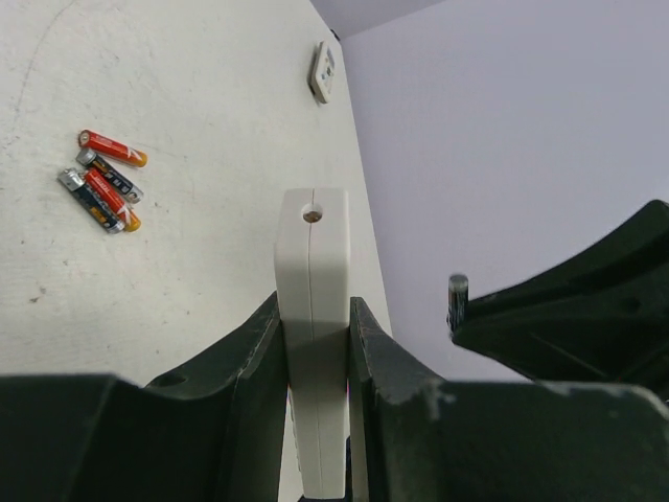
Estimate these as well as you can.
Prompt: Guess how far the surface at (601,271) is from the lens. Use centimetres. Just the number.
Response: 20.4

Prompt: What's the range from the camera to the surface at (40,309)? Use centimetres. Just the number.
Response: 19.9

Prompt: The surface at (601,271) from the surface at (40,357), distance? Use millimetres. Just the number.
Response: 278

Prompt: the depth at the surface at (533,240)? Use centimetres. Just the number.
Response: 77.1

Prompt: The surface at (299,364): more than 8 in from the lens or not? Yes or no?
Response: no

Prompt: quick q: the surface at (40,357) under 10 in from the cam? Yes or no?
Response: yes

